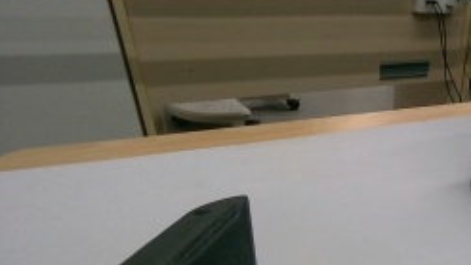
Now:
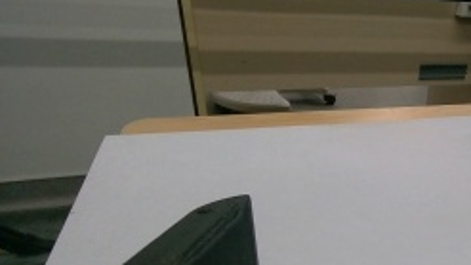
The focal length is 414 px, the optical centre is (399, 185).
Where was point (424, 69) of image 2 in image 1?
[384, 69]
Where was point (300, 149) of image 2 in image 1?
[193, 178]
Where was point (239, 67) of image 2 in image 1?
[186, 77]
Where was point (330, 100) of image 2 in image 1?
[294, 105]
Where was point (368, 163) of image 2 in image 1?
[272, 190]
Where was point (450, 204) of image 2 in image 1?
[359, 237]
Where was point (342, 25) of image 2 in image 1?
[294, 27]
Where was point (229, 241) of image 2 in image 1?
on the gripper
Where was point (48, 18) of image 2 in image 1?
out of view
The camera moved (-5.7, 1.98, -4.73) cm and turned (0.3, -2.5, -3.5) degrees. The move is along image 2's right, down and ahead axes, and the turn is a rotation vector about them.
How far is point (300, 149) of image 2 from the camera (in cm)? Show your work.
Match in image 1: (193, 178)
Lens distortion: small
Without the rotation = (193, 178) rotated by (-0.3, 2.5, 3.5) degrees = (216, 169)
Shift in x = 216 − 300 = -84 px
Pixels from centre = 216 − 399 = -183 px
Depth = (focal length × move right − pixels from centre × move ahead) ÷ shift = (414 × (-5.7) − (-183) × (-4.73)) ÷ (-84) = (-2359.8 − 865.59) ÷ (-84) = -3225.39 ÷ (-84) = 38.4 cm
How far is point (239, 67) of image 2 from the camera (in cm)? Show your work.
Match in image 1: (186, 77)
Lens distortion: small
Without the rotation = (186, 77) rotated by (-0.3, 2.5, 3.5) degrees = (215, 70)
Shift in x = 215 − 239 = -24 px
Pixels from centre = 215 − 399 = -184 px
Depth = (focal length × move right − pixels from centre × move ahead) ÷ shift = (414 × (-5.7) − (-184) × (-4.73)) ÷ (-24) = (-2359.8 − 870.32) ÷ (-24) = -3230.12 ÷ (-24) = 134.6 cm
